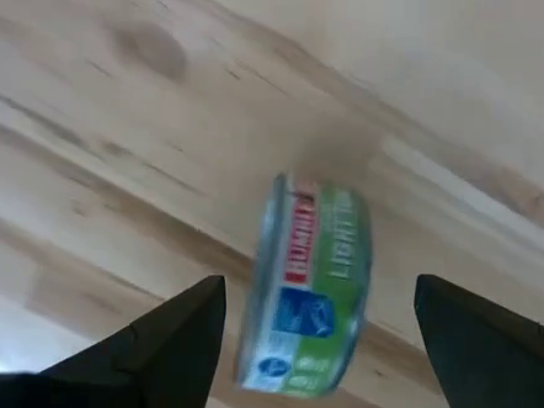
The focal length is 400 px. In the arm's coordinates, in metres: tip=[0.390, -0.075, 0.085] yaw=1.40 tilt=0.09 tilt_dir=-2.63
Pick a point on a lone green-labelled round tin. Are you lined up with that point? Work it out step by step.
Lone green-labelled round tin: pixel (309, 292)
Spot straight below the gripper: (324, 270)
Gap right in the image ≈ -0.004 m
Gap up in the image ≈ -0.007 m
Image right, in the arm's axes = (cos(yaw), sin(yaw)) = (cos(1.40), sin(1.40)) = (0.170, 0.985)
Image up, in the arm's axes = (-sin(yaw), cos(yaw)) = (-0.985, 0.170)
Move = gap right * image right + gap up * image up = -0.004 * (0.170, 0.985) + (-0.007) * (-0.985, 0.170) = (0.006, -0.005) m
Goal = tip + move = (0.390, -0.075) + (0.006, -0.005) = (0.396, -0.080) m
Distance to move = sqrt(0.006^2 + (-0.005)^2) = 0.008 m
Lined up (within 0.02 m)? 0.008 < 0.02, so yes
